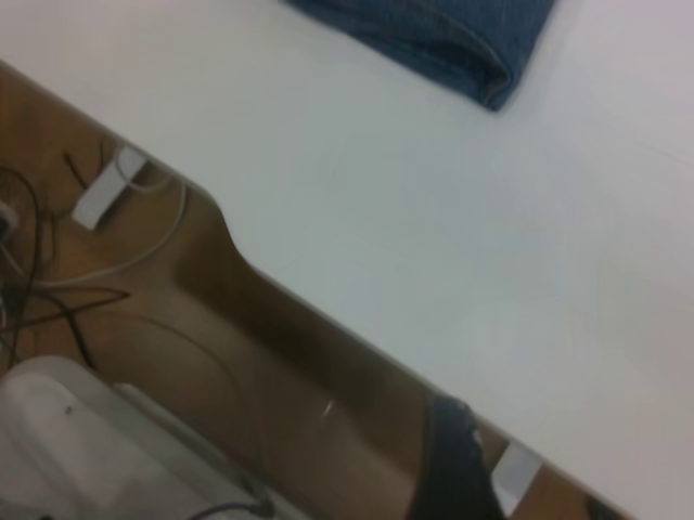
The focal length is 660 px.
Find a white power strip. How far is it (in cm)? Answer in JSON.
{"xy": [103, 195], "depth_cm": 147.3}
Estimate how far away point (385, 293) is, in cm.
39.4
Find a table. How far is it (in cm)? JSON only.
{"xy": [455, 238], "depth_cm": 39.9}
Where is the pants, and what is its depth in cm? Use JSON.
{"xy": [455, 38], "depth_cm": 42.1}
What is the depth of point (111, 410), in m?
0.748
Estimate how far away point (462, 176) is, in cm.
41.1
